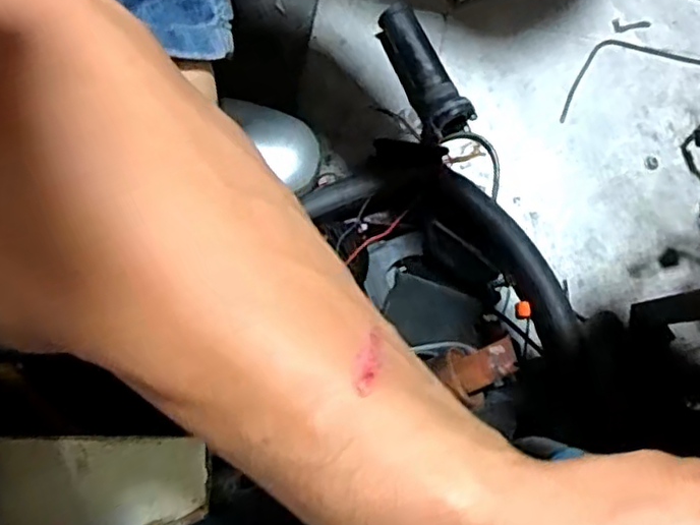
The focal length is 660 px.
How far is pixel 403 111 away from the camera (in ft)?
2.096

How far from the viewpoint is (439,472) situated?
16.4 centimetres

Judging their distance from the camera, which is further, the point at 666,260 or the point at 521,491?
the point at 666,260

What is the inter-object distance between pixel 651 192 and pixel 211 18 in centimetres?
46.3

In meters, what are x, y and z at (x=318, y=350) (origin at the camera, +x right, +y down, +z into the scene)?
(-0.008, 0.023, 0.177)

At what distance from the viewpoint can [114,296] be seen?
17.9cm

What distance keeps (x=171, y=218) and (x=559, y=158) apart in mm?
517

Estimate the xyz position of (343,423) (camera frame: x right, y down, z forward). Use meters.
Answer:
(-0.002, 0.040, 0.168)

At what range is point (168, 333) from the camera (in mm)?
176

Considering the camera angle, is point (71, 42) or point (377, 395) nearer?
point (377, 395)

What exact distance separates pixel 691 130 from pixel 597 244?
14.8cm

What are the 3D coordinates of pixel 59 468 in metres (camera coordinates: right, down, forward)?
(-0.168, 0.119, 0.395)

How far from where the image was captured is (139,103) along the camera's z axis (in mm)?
196

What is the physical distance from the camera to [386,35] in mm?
647

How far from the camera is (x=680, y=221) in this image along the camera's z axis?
610mm

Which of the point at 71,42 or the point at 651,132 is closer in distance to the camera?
the point at 71,42

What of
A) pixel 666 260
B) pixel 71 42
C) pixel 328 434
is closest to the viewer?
pixel 328 434

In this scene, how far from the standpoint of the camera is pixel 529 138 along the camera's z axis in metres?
0.632

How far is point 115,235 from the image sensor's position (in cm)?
17.8

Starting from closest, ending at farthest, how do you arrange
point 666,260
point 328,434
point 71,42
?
point 328,434, point 71,42, point 666,260

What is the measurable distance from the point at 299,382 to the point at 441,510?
46 mm

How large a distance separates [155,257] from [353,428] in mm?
69
